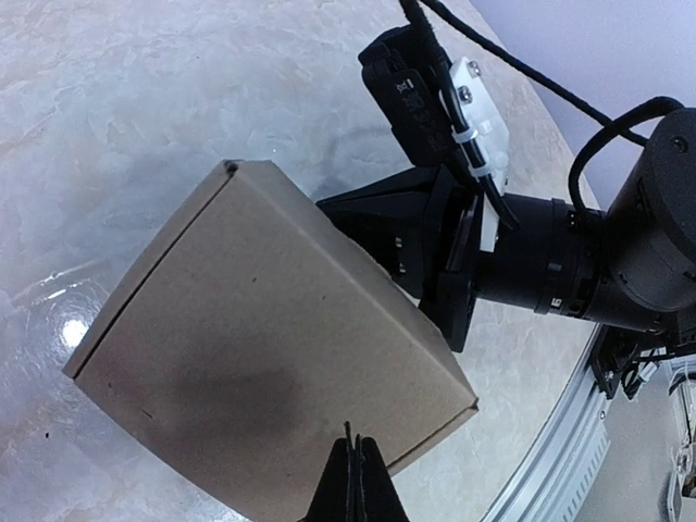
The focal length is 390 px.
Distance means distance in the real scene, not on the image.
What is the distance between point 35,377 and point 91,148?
0.12m

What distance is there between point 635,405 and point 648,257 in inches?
18.48

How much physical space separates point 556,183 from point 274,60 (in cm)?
35.9

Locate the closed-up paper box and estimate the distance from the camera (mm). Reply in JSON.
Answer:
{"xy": [272, 359], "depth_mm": 101}

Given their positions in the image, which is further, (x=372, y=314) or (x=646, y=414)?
(x=646, y=414)

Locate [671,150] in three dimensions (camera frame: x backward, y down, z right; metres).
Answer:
(-0.089, -0.036, 0.103)

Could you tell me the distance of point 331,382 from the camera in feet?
0.34

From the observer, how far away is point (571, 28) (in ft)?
1.46

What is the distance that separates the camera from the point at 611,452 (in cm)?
34.9

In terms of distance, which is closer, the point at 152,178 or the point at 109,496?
the point at 109,496

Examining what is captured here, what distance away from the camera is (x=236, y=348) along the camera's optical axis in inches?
3.91

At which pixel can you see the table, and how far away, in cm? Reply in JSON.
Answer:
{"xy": [131, 98], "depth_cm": 19.3}

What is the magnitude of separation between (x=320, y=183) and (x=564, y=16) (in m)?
0.52

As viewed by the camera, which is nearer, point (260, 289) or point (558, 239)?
point (260, 289)

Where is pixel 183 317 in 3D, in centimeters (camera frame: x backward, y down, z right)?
(-9.6, 1.5, -4.4)

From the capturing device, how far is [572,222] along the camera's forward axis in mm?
153

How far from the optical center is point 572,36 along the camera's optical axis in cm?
44.9

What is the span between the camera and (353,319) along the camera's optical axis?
102mm

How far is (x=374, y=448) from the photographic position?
3.29 inches
